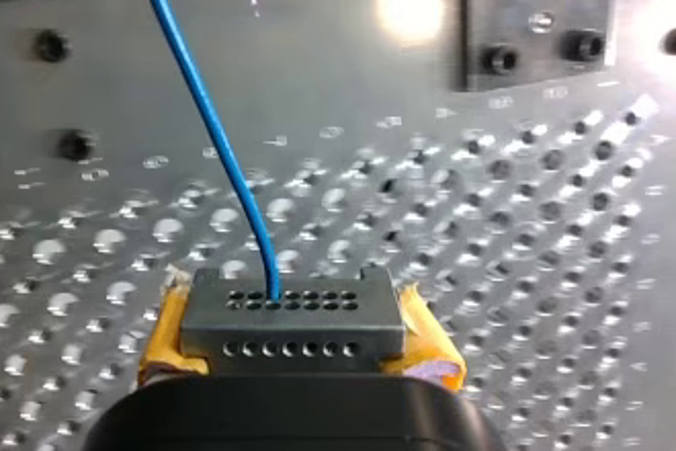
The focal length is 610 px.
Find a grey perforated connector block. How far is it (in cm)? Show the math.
Position in the image: (328, 331)
Opposite edges: (183, 321), (400, 319)
Size in the image = √((400 − 183)² + (321 − 319)²) = 217 px
Physical size ≈ 4.0 cm
Depth = focal length × physical size ÷ size in the image = 610 × 4.0 ÷ 217 = 11.2 cm
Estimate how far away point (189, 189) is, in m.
0.209
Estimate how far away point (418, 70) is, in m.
0.207
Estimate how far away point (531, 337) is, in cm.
25.0
